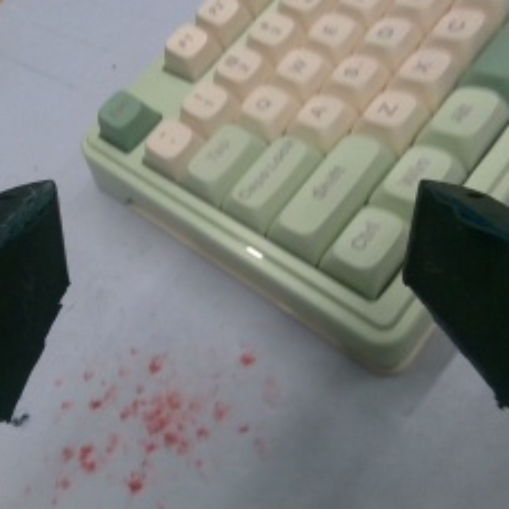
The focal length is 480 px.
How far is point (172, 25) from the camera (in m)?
0.265
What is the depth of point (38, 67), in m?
0.294
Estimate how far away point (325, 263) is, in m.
0.131
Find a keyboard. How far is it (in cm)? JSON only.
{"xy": [341, 87], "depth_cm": 15.5}
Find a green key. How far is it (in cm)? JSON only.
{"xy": [127, 118], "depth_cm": 17.5}
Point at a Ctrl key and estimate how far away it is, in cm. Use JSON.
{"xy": [363, 258], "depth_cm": 12.4}
